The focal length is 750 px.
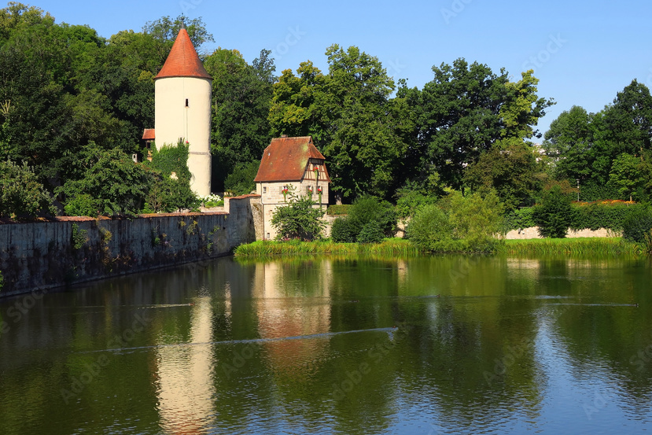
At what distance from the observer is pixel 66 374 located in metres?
21.1

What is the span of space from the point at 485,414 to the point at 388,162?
5240 centimetres

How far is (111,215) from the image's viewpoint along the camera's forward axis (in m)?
45.5

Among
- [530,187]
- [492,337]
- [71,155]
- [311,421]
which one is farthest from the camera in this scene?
[530,187]

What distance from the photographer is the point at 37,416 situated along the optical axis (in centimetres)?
1727

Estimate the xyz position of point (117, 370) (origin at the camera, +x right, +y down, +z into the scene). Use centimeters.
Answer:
(-603, 442, 2162)

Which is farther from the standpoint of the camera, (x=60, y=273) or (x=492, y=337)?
(x=60, y=273)

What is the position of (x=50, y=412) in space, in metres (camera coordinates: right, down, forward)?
(-6.49, 4.60, 17.55)

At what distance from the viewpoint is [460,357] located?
2306 cm

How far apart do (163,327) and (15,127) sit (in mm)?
32591

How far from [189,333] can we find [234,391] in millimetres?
8161

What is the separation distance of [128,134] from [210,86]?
40.4 ft

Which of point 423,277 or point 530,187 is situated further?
point 530,187

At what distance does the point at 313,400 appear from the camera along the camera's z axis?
18.5m

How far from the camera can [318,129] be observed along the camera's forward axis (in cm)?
7547

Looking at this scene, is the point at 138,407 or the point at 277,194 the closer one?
the point at 138,407

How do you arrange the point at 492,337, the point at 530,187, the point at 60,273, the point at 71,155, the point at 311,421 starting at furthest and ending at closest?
the point at 530,187 > the point at 71,155 > the point at 60,273 > the point at 492,337 > the point at 311,421

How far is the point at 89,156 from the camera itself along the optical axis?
160 ft

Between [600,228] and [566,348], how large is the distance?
4342cm

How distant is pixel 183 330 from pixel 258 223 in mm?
41295

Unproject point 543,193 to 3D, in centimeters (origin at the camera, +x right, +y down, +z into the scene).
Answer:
(1942, -218, 6817)

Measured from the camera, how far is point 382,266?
50861mm

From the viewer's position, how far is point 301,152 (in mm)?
69567
